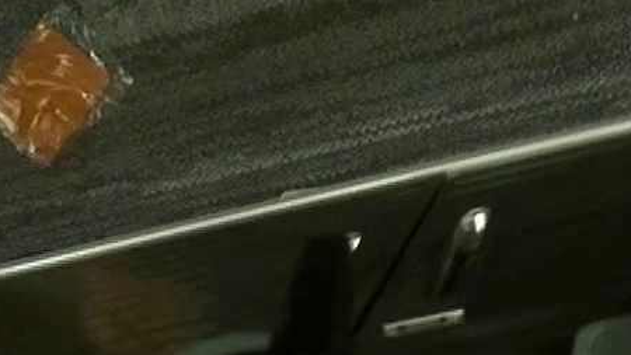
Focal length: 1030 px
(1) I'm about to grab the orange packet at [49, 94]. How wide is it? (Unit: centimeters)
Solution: 10.4
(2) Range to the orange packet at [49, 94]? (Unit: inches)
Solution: 44.1
